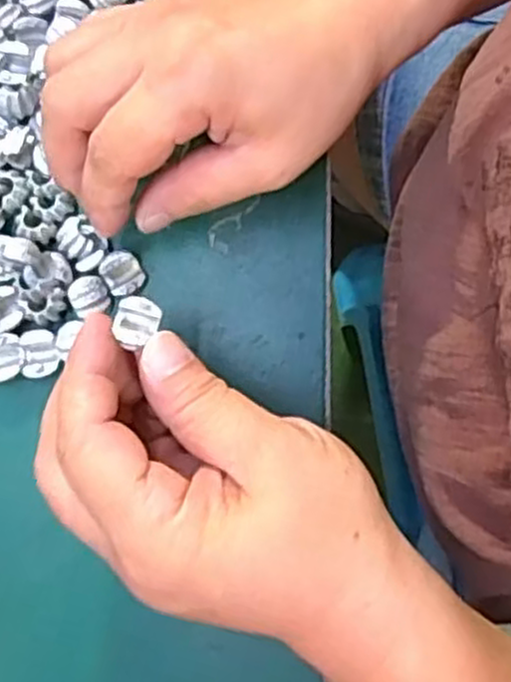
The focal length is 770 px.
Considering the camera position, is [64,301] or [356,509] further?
[64,301]

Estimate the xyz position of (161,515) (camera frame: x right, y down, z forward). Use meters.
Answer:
(-0.025, 0.045, 0.220)

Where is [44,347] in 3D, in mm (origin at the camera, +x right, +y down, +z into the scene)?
(-79, 1, 298)

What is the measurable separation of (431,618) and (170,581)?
0.073 m

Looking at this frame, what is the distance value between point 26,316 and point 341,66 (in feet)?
0.491

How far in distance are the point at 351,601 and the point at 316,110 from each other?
5.63 inches

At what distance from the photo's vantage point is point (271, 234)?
0.299 meters

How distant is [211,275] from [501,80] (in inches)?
5.30

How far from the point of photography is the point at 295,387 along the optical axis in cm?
29.6

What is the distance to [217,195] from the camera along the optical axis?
0.863 ft

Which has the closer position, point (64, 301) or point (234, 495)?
point (234, 495)

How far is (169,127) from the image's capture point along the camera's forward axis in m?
0.230

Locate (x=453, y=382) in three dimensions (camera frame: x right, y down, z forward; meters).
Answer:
(0.070, 0.013, 0.280)

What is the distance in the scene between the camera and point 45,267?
296 mm

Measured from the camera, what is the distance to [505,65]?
214 mm

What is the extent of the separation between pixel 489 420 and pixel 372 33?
5.41 inches

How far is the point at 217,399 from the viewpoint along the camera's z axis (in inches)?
9.39

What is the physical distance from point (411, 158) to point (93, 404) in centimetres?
27.0

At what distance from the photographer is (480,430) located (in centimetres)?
27.7

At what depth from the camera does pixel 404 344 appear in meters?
0.317
